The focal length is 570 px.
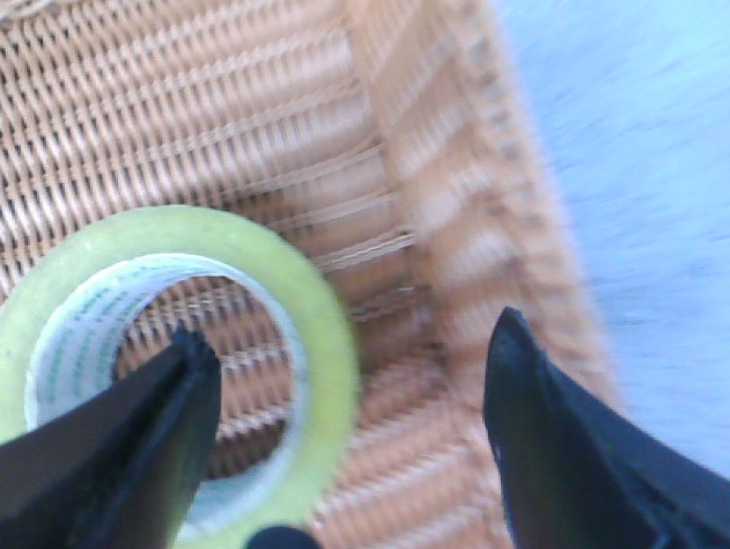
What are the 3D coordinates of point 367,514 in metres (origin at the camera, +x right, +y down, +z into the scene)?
(0.001, 0.092, 0.224)

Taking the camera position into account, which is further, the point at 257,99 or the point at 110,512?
the point at 257,99

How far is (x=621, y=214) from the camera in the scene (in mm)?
243

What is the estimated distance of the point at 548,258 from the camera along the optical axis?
0.16 meters

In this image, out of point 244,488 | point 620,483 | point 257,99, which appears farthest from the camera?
point 257,99

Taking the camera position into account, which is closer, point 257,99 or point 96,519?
point 96,519

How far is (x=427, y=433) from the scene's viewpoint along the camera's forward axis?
8.86 inches

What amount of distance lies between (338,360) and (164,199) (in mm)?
107

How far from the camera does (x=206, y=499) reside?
185mm

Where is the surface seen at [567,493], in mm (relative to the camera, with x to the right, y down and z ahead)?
(29, 31, 82)

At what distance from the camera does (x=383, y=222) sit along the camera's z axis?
227 mm

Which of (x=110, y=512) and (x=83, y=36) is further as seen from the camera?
(x=83, y=36)

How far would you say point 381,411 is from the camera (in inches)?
8.90

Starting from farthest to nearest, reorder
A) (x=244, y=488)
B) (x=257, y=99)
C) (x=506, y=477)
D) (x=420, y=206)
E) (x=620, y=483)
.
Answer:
(x=257, y=99), (x=420, y=206), (x=244, y=488), (x=506, y=477), (x=620, y=483)

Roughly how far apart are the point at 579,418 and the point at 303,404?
10.9 cm

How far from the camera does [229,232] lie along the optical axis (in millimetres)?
179

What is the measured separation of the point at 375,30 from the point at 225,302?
0.392 ft

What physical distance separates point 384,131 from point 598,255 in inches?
4.18

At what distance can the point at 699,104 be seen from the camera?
246mm

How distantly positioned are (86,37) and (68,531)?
0.23 meters

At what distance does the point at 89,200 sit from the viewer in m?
0.23

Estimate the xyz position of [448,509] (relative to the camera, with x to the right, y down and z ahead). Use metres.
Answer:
(0.032, 0.090, 0.223)
